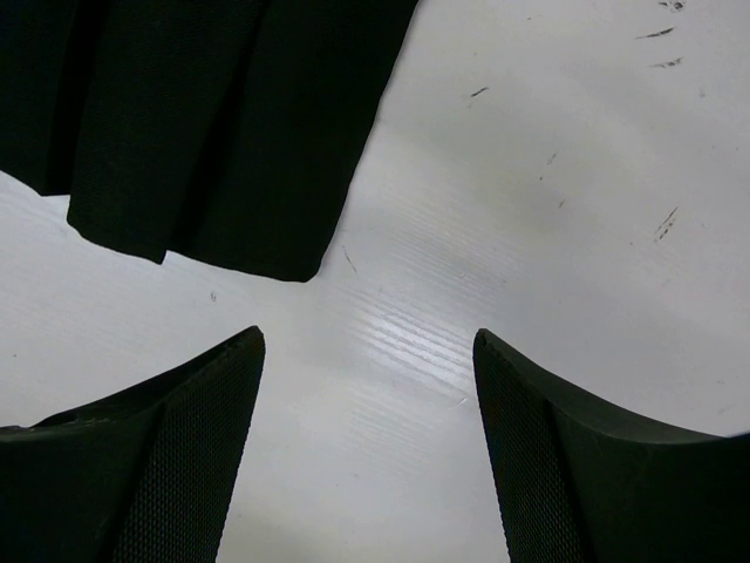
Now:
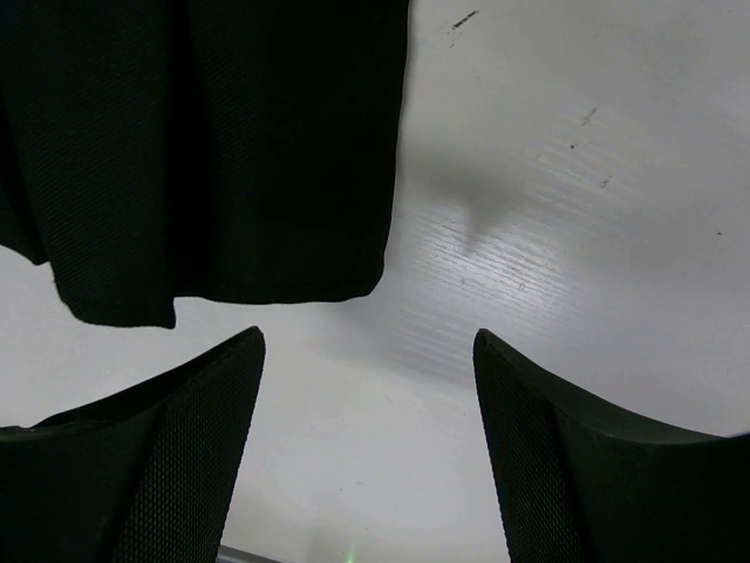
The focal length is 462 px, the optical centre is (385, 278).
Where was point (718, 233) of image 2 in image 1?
[631, 244]
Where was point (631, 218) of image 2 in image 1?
[577, 230]
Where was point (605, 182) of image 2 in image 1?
[561, 204]
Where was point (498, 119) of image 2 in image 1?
[495, 156]
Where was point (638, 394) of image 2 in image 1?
[584, 374]
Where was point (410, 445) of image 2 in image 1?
[406, 431]
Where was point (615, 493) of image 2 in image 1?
on the gripper
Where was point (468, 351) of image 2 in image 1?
[461, 336]
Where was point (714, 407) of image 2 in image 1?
[636, 384]
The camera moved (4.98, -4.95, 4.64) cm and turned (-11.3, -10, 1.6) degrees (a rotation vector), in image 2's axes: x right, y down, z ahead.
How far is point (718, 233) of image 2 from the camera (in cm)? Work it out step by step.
Match in image 1: (631, 244)
Lens distortion: small
Corrected for the turn = (631, 244) rotated by (11.3, 10, -1.6) degrees = (757, 130)
Disparity in y = 130 - 233 = -103 px
Pixels from centre = 130 - 278 = -148 px
Depth = (focal length * move down - pixels from centre * move ahead) / disparity = (462 * (-4.95) - (-148) * 4.64) / (-103) = (-2286.9 - (-686.72)) / (-103) = -1600.18 / (-103) = 15.5 cm
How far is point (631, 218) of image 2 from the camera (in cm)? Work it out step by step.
Match in image 1: (577, 230)
Lens distortion: small
Corrected for the turn = (577, 230) rotated by (11.3, 10, -1.6) degrees = (689, 117)
Disparity in y = 117 - 218 = -101 px
Pixels from centre = 117 - 278 = -161 px
Depth = (focal length * move down - pixels from centre * move ahead) / disparity = (462 * (-4.95) - (-161) * 4.64) / (-101) = (-2286.9 - (-747.04)) / (-101) = -1539.86 / (-101) = 15.2 cm
